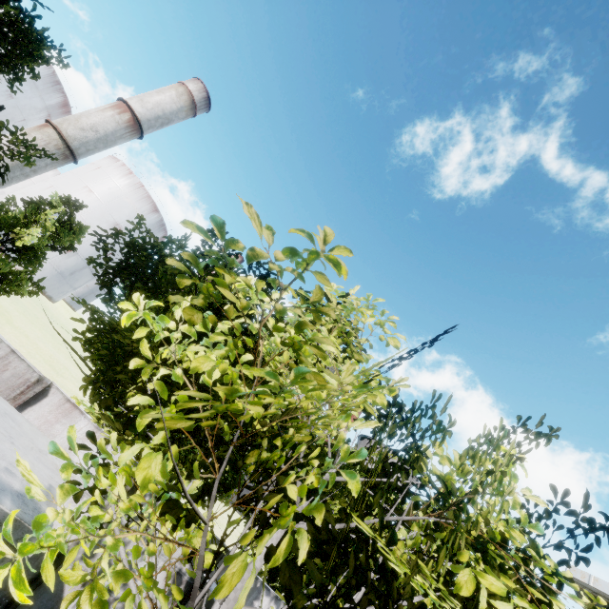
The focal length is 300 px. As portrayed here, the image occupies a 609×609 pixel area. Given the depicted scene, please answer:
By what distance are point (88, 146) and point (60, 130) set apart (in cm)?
346

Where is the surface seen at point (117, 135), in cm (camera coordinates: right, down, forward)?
(-2882, -2604, 4694)

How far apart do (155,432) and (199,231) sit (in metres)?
2.93

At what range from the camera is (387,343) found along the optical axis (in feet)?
13.9

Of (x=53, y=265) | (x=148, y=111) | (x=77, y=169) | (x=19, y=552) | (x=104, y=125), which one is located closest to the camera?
(x=19, y=552)

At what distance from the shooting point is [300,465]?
2.68 m

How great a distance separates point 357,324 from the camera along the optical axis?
3229 mm

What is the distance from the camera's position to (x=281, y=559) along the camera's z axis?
154cm

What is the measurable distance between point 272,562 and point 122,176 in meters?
97.5

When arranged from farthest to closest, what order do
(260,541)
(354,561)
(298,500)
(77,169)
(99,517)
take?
(77,169)
(298,500)
(354,561)
(99,517)
(260,541)

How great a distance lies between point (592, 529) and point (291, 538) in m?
2.95

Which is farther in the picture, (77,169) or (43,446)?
(77,169)

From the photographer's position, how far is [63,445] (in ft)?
19.8

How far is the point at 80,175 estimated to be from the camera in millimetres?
76562

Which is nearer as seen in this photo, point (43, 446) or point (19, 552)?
point (19, 552)

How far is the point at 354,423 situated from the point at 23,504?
345 cm

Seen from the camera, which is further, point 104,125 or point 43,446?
point 104,125

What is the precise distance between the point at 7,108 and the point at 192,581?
107 meters

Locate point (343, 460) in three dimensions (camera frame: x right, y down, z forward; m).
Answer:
(0.24, 0.98, 1.92)

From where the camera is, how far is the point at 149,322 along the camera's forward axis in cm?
221

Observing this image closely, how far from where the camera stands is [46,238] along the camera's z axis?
42.0ft

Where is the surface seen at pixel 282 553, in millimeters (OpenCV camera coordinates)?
(-115, 1285, 1572)

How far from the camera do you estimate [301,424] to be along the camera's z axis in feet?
6.60
